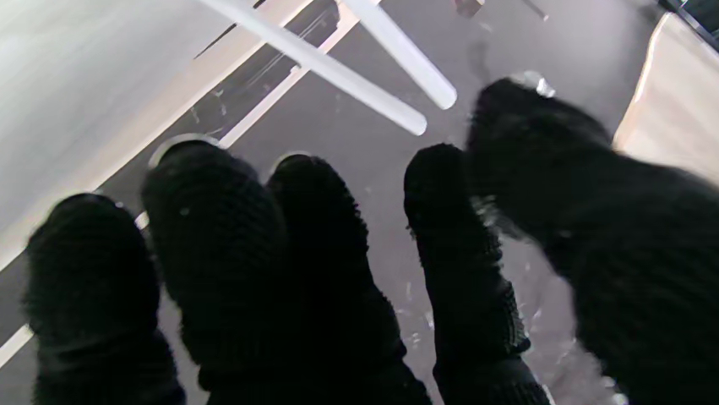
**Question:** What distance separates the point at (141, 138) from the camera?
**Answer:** The camera sees the point at (141, 138) at a depth of 0.511 meters.

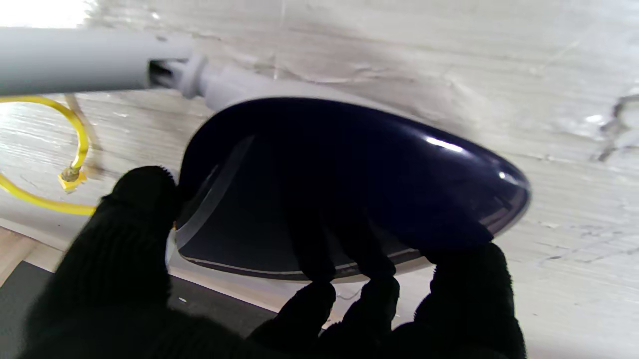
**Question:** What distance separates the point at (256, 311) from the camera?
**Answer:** The camera sees the point at (256, 311) at a depth of 0.425 meters.

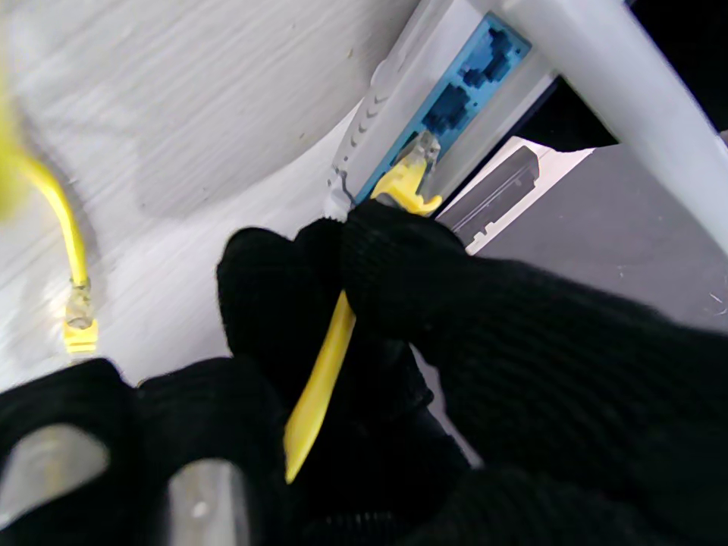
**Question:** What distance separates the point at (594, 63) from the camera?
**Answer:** The camera sees the point at (594, 63) at a depth of 0.075 meters.

